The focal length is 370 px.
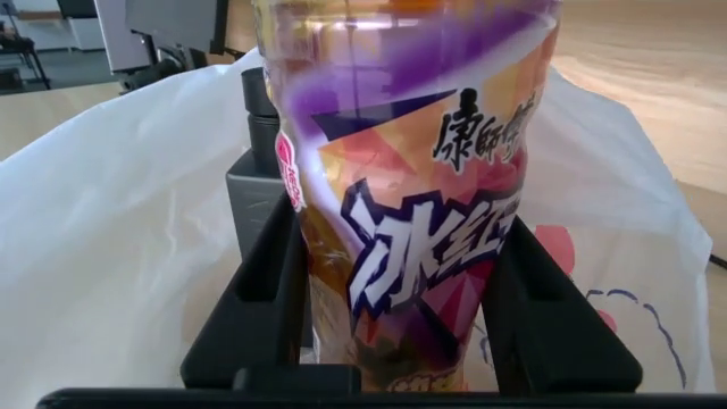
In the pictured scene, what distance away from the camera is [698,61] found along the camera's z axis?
300 mm

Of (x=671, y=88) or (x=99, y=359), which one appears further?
(x=671, y=88)

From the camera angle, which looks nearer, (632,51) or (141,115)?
(141,115)

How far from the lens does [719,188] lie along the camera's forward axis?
0.322 m

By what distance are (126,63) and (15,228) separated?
3.813ft

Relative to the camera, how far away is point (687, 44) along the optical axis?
0.984 feet

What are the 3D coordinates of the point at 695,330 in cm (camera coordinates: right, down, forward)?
(20.7, 7.7, 22.5)

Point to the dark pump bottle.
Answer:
(252,172)

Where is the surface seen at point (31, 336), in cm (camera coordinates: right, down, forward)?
(-15.3, 6.1, 16.8)

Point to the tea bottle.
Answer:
[414,172]

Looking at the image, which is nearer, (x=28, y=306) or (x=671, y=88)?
(x=28, y=306)

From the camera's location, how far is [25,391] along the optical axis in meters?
0.169

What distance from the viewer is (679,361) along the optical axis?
21.0 cm

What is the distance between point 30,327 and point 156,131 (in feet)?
0.349

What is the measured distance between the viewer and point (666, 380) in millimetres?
200

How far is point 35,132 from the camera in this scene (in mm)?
571

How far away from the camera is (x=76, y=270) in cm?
17.1

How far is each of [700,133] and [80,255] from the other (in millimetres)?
459

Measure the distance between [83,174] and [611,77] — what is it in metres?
0.420
